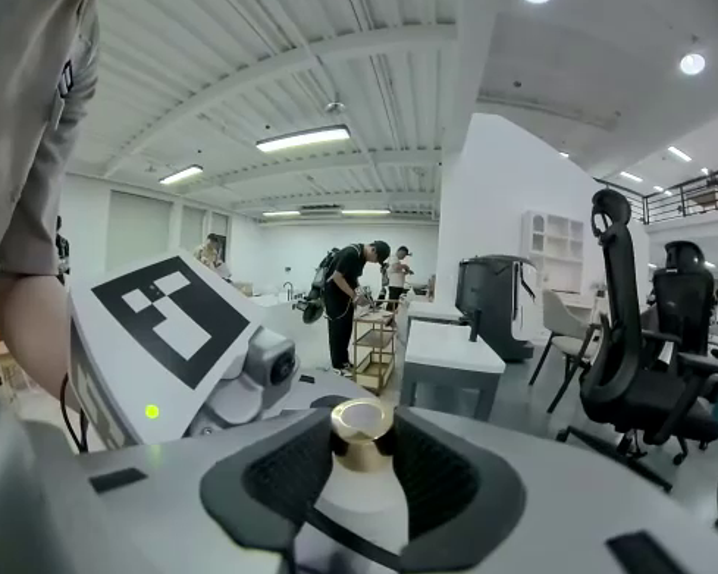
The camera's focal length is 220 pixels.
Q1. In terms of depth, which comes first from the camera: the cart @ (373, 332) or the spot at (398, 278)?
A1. the cart @ (373, 332)

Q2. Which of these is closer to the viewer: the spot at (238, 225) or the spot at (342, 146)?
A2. the spot at (342, 146)

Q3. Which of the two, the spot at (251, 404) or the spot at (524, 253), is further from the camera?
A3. the spot at (524, 253)

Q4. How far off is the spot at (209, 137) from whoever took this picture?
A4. 2.49 m

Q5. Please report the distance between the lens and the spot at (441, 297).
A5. 2.62 m

